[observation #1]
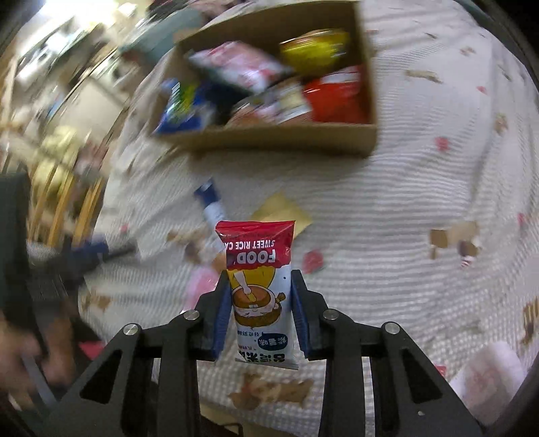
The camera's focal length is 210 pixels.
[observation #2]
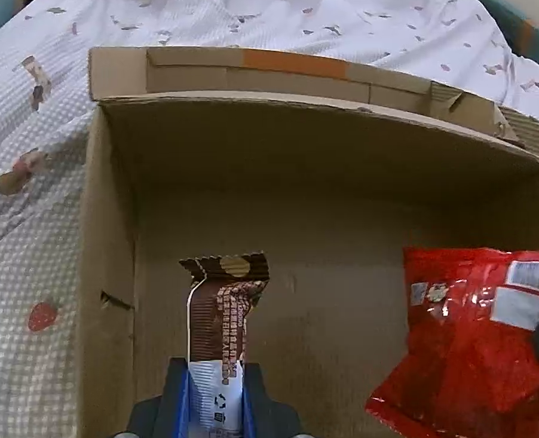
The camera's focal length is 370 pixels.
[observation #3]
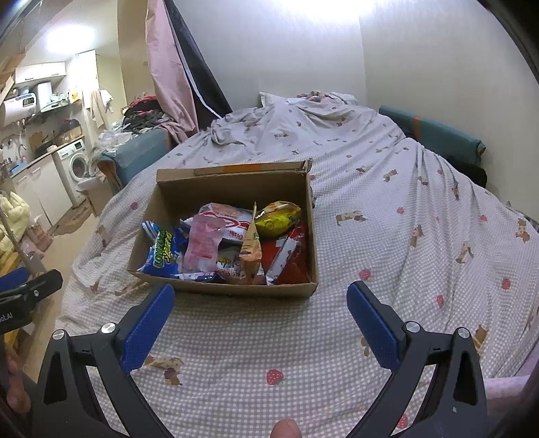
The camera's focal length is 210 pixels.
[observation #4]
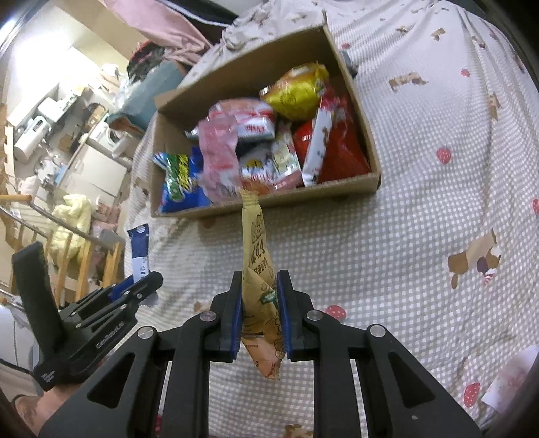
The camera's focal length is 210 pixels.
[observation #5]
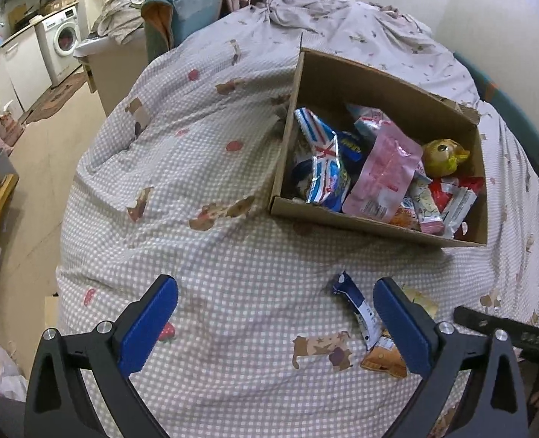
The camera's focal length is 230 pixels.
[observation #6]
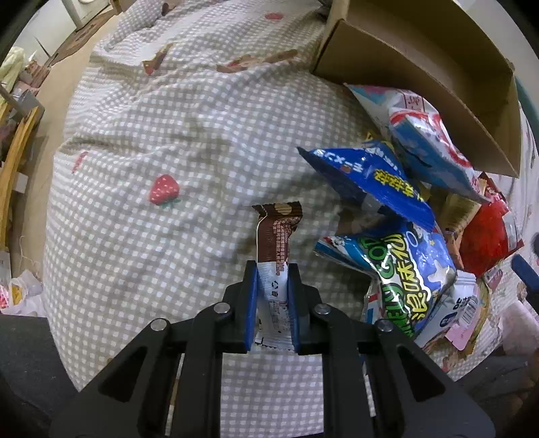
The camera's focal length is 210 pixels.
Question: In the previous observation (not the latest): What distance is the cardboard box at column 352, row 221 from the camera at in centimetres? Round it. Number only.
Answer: 20

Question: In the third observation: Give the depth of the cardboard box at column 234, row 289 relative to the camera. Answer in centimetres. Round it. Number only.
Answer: 26

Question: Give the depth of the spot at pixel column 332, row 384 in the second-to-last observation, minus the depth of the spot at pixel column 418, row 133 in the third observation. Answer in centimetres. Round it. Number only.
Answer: -78

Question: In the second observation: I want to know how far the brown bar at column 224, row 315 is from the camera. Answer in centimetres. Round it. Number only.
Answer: 11

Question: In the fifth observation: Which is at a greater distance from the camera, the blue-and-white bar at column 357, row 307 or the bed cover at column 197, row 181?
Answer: bed cover

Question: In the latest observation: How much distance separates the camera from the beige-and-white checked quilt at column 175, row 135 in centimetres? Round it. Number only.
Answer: 13

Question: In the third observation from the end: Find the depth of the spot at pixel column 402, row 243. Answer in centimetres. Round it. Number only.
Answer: 16

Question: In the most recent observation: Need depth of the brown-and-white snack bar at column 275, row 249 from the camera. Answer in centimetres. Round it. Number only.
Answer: 11

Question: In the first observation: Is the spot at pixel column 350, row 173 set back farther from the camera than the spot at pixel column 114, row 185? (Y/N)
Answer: N

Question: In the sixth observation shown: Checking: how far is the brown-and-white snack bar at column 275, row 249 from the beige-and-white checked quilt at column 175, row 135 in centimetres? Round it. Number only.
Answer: 11

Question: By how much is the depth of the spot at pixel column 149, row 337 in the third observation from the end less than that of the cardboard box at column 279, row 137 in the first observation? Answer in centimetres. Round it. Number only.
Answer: 14

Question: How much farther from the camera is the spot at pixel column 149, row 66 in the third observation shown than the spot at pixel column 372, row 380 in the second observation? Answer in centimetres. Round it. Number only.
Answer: 55

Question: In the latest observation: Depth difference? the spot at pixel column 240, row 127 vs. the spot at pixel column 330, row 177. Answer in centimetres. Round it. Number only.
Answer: 3

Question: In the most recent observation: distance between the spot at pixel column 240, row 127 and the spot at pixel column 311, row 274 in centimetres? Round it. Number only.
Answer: 11

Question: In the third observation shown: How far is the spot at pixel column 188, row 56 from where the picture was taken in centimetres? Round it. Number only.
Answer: 101

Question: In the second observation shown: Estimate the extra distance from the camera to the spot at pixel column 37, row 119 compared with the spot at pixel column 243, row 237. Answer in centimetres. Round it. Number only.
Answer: 7

